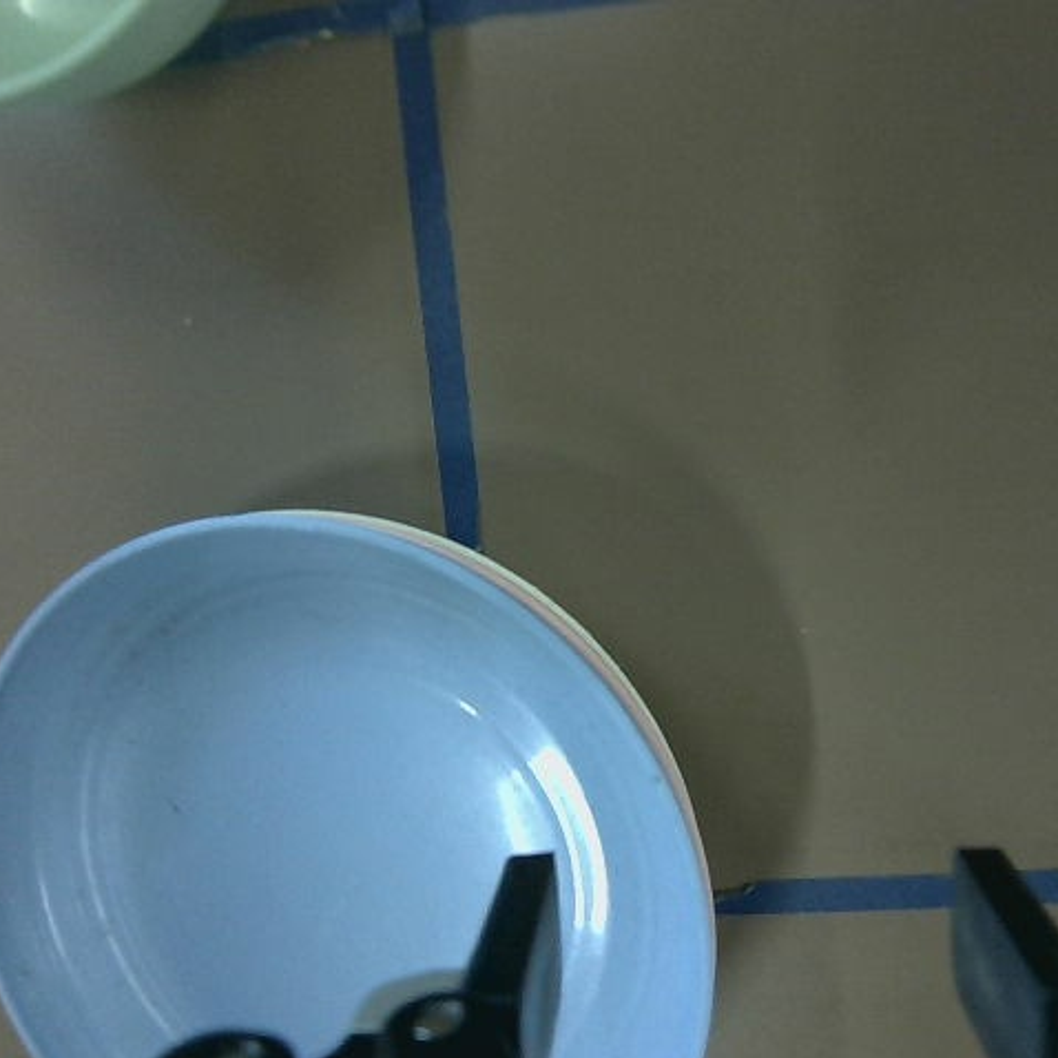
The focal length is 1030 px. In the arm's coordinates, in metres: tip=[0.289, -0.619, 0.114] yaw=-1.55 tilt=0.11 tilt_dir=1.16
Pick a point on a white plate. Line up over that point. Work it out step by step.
White plate: pixel (271, 742)
Going straight down, the gripper lands at: (765, 716)
Offset right in the picture ≈ -0.136 m
Offset up in the picture ≈ -0.005 m
Picture right, in the arm's axes = (cos(yaw), sin(yaw)) = (cos(-1.55), sin(-1.55)) = (0.021, -1.000)
Picture up, in the arm's axes = (-sin(yaw), cos(yaw)) = (1.000, 0.021)
Move = offset right × picture right + offset up × picture up = -0.136 × (0.021, -1.000) + (-0.005) × (1.000, 0.021) = (-0.008, 0.136) m
New position = tip + move = (0.289, -0.619) + (-0.008, 0.136) = (0.281, -0.483) m
Length of the move = √((-0.008)² + 0.136²) = 0.136 m
Lined up already (within 0.02 m)? 0.136 ≥ 0.02, so no
